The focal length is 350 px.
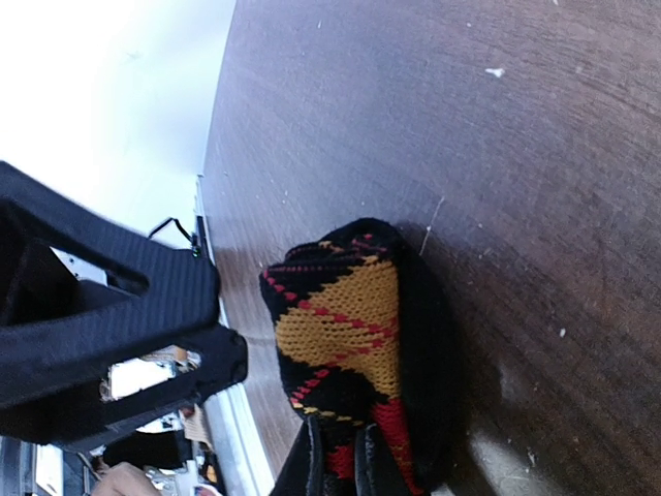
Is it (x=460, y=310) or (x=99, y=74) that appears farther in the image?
(x=99, y=74)

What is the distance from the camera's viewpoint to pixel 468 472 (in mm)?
75

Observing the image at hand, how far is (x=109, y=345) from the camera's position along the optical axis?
5.7 cm

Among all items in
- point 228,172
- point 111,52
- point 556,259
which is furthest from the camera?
point 111,52

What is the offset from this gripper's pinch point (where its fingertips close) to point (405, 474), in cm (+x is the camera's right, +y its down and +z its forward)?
(1.8, 1.0, -0.9)

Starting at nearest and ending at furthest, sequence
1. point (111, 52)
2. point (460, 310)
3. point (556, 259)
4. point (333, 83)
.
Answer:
point (556, 259) < point (460, 310) < point (333, 83) < point (111, 52)

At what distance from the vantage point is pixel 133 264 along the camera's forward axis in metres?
0.069

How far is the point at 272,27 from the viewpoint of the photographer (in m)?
0.232

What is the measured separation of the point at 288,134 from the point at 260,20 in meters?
0.164

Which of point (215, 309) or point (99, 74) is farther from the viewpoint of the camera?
point (99, 74)

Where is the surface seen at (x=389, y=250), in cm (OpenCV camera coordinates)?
(1.3, 0.1, 8.2)

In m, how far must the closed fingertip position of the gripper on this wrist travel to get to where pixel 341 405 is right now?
0.021

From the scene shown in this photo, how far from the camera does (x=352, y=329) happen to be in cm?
7.7

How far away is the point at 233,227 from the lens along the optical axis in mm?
316

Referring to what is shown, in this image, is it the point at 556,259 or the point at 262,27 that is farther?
the point at 262,27

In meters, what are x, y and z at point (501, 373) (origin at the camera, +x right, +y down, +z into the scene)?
(0.038, 0.029, 0.071)

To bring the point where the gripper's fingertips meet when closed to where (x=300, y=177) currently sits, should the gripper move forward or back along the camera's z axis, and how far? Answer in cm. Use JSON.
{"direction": "forward", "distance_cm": 8.3}

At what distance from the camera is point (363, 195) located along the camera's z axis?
0.405 feet

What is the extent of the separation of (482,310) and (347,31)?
0.124 m

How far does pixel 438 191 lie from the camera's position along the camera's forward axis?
0.090 metres

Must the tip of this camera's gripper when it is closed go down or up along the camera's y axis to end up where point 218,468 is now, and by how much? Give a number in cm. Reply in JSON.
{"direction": "down", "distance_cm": 33.1}

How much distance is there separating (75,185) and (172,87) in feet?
0.857

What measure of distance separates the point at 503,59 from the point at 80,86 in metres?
0.620

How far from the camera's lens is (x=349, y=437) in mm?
78

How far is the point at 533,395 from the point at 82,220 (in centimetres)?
11.1

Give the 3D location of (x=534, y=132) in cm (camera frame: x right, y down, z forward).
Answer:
(4.2, -2.4, 6.3)

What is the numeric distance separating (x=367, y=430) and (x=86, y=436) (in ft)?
0.290
